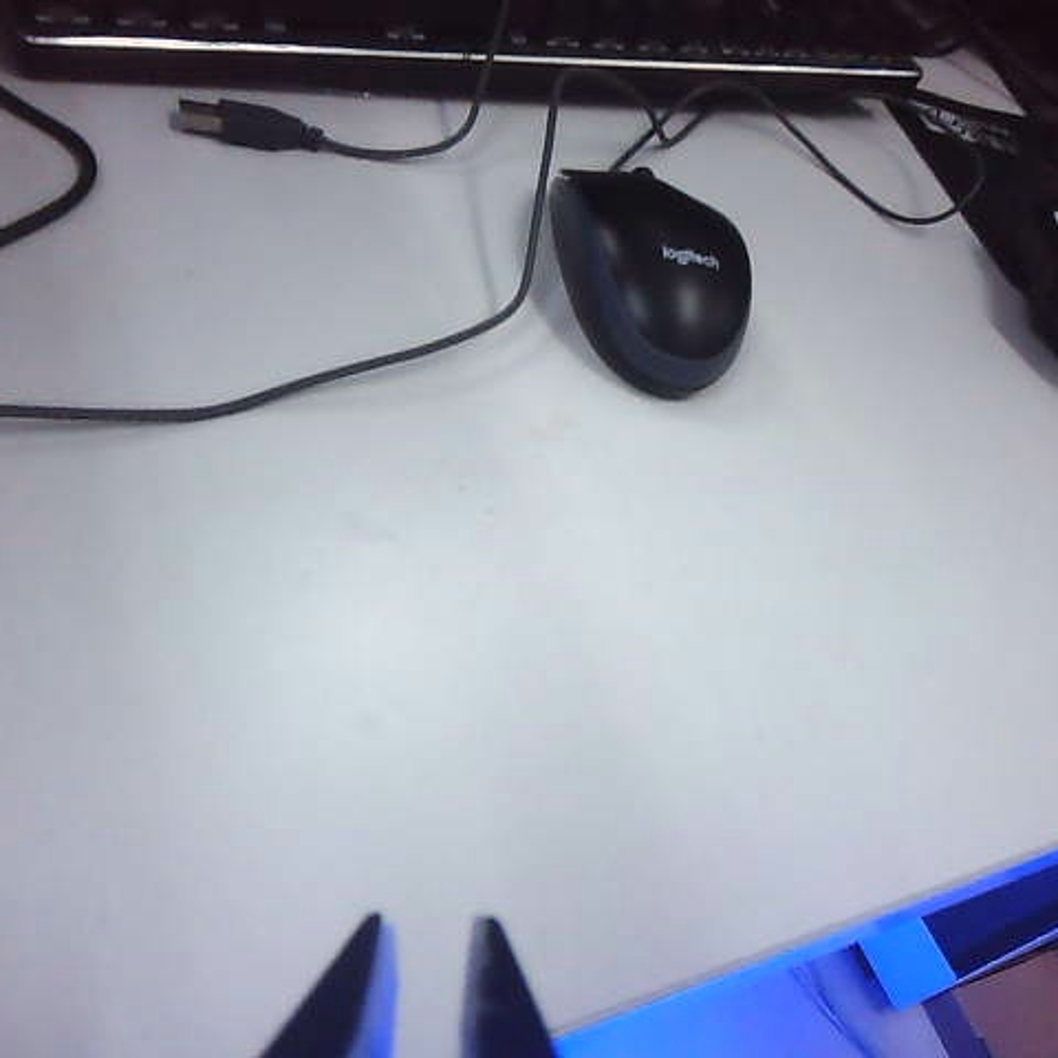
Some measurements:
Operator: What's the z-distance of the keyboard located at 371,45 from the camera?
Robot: About 36.6 cm from the camera.
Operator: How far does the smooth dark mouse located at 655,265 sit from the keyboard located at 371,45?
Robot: Around 14.5 cm, point to point.
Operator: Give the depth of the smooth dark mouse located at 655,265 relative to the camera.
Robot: That's 31.3 cm.
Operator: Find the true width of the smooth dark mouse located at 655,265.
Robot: Looks like 6.0 cm.
